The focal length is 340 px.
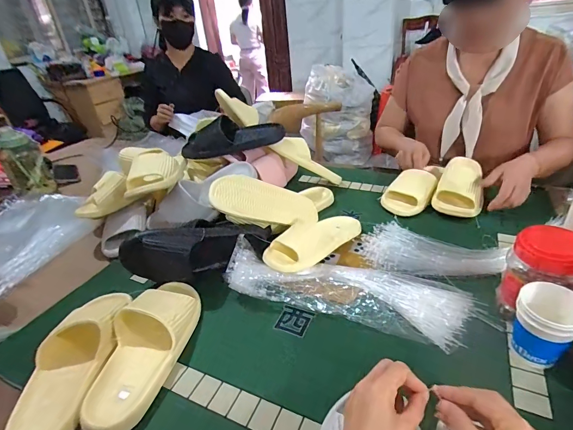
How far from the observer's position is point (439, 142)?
0.995 m

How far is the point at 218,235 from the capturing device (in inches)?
26.14

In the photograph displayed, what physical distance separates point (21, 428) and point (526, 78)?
1227mm

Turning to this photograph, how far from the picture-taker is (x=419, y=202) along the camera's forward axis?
0.824 metres

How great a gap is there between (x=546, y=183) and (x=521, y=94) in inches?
9.58

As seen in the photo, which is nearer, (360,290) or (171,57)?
(360,290)

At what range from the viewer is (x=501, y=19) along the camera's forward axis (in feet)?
2.611

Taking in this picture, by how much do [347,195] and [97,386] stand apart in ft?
2.328

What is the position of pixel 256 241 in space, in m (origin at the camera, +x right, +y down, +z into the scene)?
(-0.061, 0.055, 0.683)

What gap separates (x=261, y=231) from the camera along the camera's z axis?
0.699 meters

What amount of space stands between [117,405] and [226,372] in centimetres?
14.2

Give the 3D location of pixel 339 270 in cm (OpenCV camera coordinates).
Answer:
(9.9, 10.2, 62.6)

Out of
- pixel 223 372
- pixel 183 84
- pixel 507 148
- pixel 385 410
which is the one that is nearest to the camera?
pixel 385 410

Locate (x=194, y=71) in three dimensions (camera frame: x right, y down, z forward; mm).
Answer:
(-457, -715, 1684)

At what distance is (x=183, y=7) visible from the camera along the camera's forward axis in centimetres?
149.8

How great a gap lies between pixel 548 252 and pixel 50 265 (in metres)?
0.975

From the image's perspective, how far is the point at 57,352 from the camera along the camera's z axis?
1.713 ft

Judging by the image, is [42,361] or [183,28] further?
[183,28]

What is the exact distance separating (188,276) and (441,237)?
54.2cm

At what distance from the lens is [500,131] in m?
0.941

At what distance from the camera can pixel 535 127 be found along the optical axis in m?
0.930

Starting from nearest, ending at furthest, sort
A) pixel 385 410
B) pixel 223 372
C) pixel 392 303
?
pixel 385 410 → pixel 223 372 → pixel 392 303

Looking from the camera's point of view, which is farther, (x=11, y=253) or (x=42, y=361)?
(x=11, y=253)
